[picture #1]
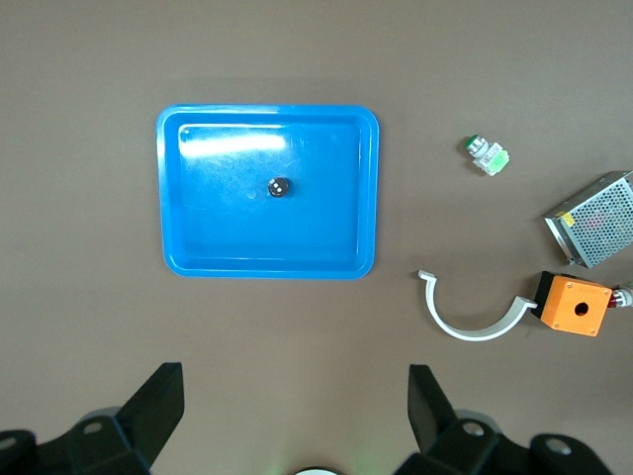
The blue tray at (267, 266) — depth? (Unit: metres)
0.617m
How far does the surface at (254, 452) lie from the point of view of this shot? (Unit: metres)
0.703m
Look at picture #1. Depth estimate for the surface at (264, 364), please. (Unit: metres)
0.669m
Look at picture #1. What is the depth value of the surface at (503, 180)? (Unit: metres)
0.605m
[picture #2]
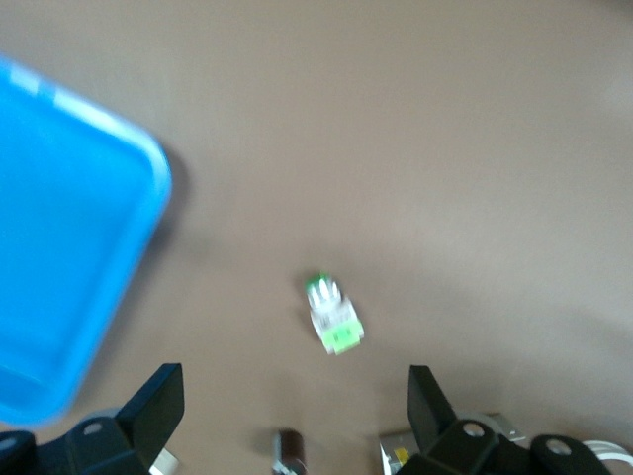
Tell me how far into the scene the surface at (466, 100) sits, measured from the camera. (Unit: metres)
0.340m
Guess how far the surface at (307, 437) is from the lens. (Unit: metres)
0.370m
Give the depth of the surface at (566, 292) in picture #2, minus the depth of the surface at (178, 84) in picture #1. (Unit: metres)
-0.206m
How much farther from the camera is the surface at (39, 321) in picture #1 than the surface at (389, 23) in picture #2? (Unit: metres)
0.331m
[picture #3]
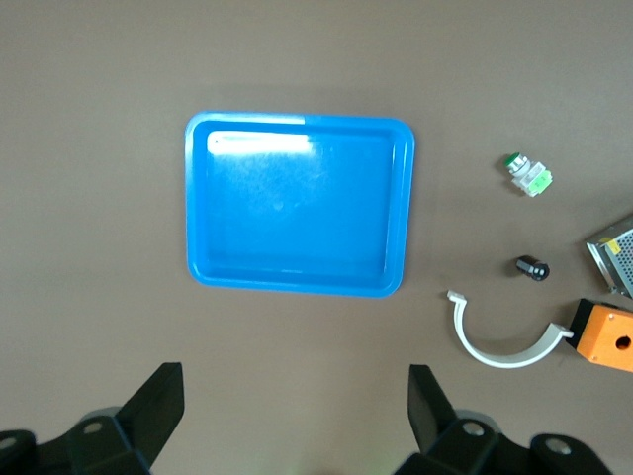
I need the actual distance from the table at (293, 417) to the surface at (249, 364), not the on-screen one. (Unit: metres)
0.123m
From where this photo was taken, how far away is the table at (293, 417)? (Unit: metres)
0.671m
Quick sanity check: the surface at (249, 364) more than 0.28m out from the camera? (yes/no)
yes
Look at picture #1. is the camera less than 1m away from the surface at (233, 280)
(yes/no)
yes
